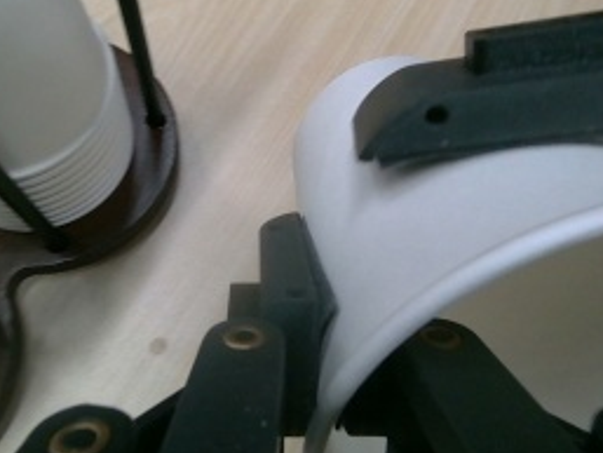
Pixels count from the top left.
Where along the depth axis is the cup located at [470, 224], counting from the camera? Use centimeters.
Answer: About 6.9 cm.
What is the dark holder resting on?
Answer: A light wooden surface
Can you tell me which is farther away, the point at [207, 325] or the point at [184, 8]?
Answer: The point at [184, 8].
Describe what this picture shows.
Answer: A black gripper is holding a white paper cup above a light wooden surface, with a stack of white cups in a dark holder at the left.
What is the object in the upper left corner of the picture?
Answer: It is a stack of white cups standing in a dark holder.
